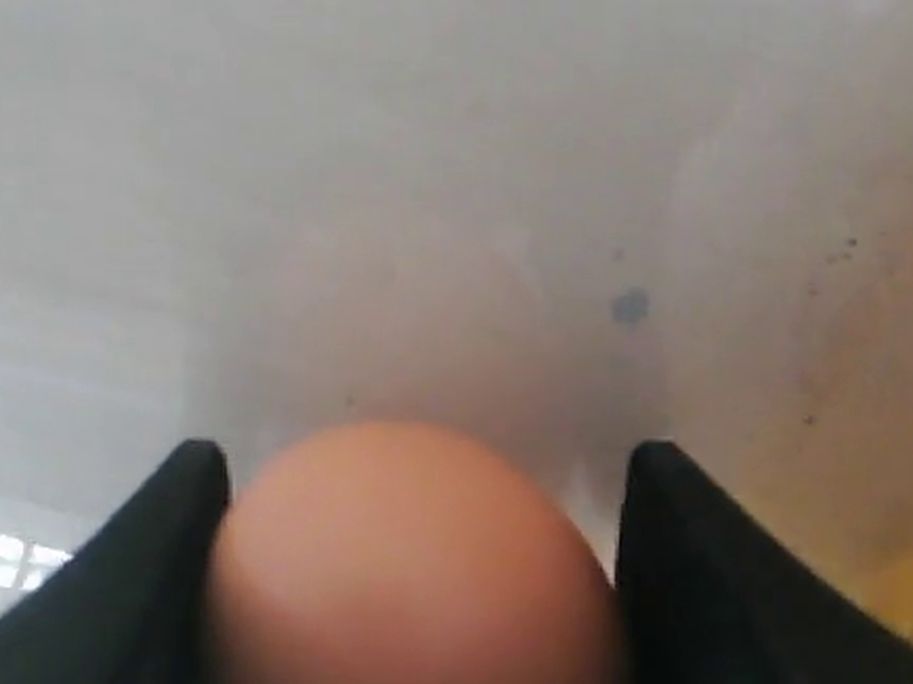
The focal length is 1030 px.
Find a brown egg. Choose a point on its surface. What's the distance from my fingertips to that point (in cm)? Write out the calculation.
Where the fingertips would meet: pixel (431, 515), depth ≈ 12.0 cm
Brown egg: pixel (418, 632), depth ≈ 8.9 cm
Forward = object depth − fingertip depth = 8.9 − 12.0 = -3.1 cm
Right of the fingertips ≈ -0.1 cm
Down from the fingertips ≈ 0.2 cm
Straight-line distance = √(forward² + right² + down²) = √((-3.1)² + (-0.1)² + 0.2²) = 3.1 cm
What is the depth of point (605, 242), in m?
0.108
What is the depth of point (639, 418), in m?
0.120
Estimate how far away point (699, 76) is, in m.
0.097
